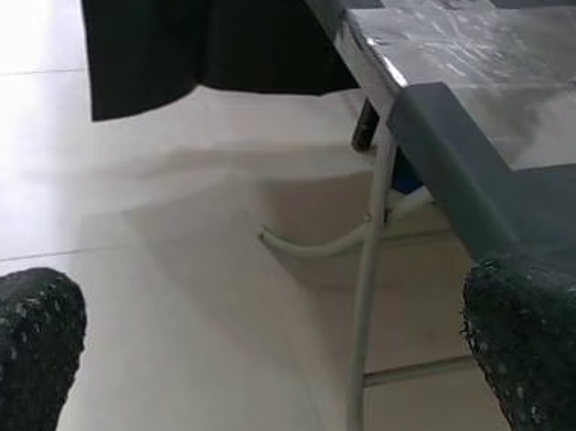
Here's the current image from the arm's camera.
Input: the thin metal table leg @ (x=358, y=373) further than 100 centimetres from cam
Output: no
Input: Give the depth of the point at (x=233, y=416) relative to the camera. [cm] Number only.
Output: 85
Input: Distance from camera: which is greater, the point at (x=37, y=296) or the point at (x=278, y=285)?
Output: point at (x=278, y=285)
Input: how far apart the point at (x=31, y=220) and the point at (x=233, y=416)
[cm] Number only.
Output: 48
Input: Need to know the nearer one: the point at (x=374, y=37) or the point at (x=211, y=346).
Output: point at (x=374, y=37)
